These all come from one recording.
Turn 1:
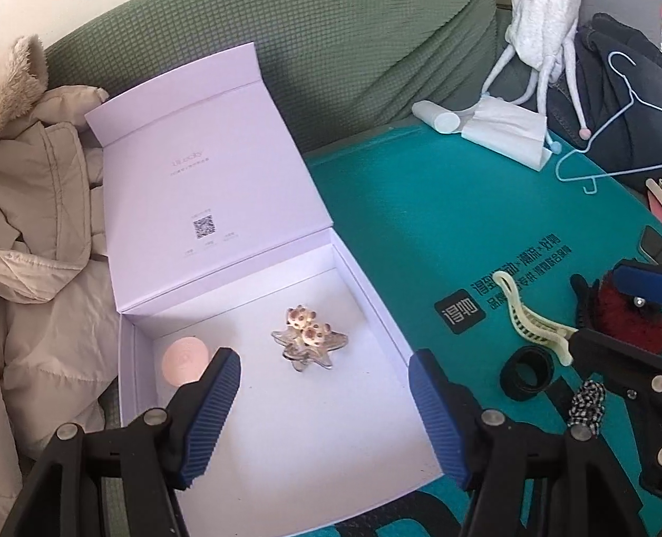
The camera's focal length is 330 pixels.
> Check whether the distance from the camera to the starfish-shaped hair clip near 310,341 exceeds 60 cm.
no
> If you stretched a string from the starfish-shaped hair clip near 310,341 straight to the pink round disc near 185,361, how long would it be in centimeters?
About 11.9 cm apart.
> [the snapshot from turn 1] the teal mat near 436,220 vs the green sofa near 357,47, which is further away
Looks like the green sofa.
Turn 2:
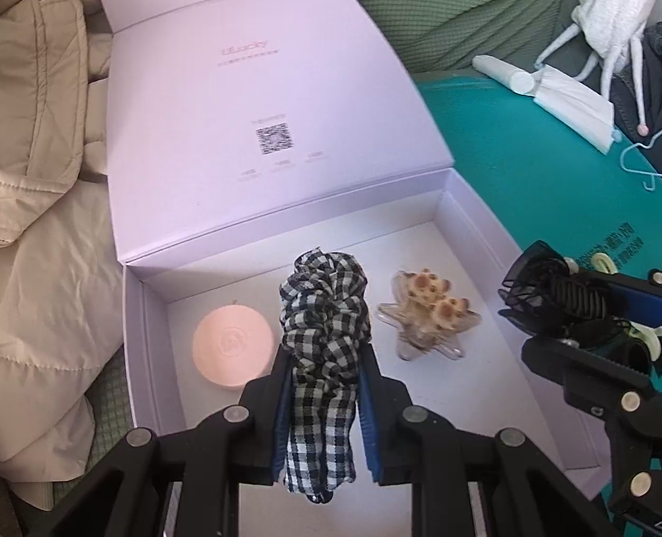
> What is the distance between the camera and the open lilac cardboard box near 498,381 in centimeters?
Approximately 18.2 cm.
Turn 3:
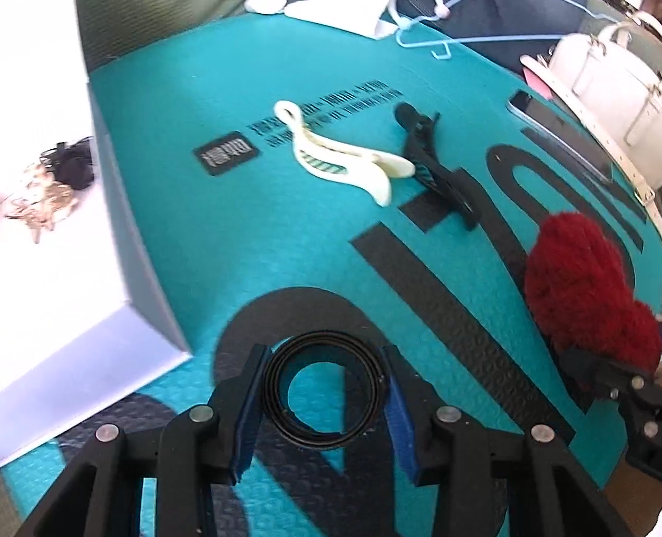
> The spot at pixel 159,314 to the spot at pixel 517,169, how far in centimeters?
About 27.3 cm apart.
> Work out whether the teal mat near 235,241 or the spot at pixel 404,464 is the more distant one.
The teal mat near 235,241, I'd say.
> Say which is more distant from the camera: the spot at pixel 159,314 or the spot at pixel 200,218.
The spot at pixel 200,218 is the farther one.
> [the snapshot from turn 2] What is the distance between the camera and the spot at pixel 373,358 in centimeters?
10.8 cm, roughly.
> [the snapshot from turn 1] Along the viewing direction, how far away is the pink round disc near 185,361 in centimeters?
The depth is 26.2 cm.
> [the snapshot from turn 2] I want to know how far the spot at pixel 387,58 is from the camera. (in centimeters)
Estimated at 21.1 cm.
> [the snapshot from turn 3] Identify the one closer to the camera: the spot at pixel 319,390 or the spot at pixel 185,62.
It looks like the spot at pixel 319,390 is nearer.
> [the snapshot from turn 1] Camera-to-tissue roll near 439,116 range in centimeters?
The tissue roll near 439,116 sits about 43.9 cm away.
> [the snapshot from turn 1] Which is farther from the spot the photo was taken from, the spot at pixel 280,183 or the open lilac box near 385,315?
Looks like the spot at pixel 280,183.
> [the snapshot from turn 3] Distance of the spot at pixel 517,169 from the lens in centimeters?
Somewhere near 22.9 cm.
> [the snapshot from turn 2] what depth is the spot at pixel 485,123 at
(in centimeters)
Approximately 32.5 cm.
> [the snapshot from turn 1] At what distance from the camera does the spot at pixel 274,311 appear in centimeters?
The depth is 31.2 cm.
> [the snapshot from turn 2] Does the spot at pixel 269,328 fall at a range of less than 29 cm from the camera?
yes
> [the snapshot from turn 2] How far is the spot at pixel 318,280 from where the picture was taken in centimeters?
That's 12.2 cm.
